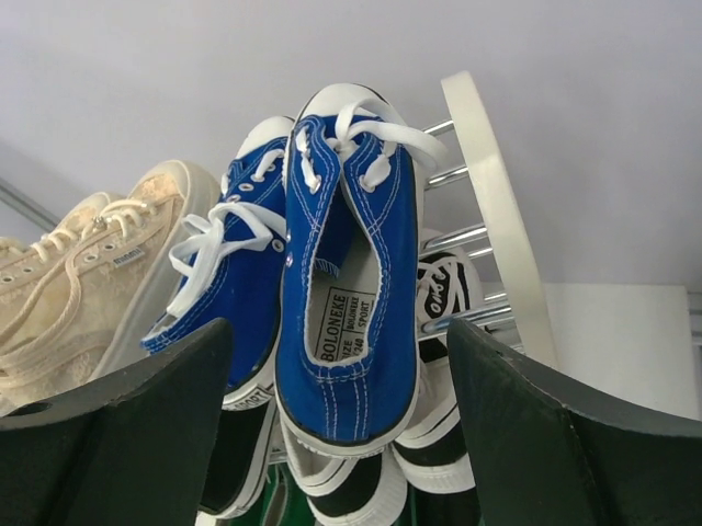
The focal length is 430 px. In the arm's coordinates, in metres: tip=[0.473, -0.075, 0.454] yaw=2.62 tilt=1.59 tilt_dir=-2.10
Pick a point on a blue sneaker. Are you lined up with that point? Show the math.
Blue sneaker: at (347, 362)
Where the gripper would land if lowered straight down: (408, 406)
Offset right in the picture ≈ -0.018 m
Offset up in the picture ≈ 0.013 m
Picture right, in the arm's axes = (cos(yaw), sin(yaw)) = (cos(2.62), sin(2.62)) = (-0.867, 0.498)
Picture up, in the arm's axes = (-sin(yaw), cos(yaw)) = (-0.498, -0.867)
Move = offset right × picture right + offset up × picture up = -0.018 × (-0.867, 0.498) + 0.013 × (-0.498, -0.867) = (0.009, -0.020) m
Target = tip + move = (0.473, -0.075) + (0.009, -0.020) = (0.482, -0.095) m
Distance to move = √(0.009² + (-0.020)²) = 0.022 m
Lined up (within 0.02 m)? 0.022 ≥ 0.02, so no
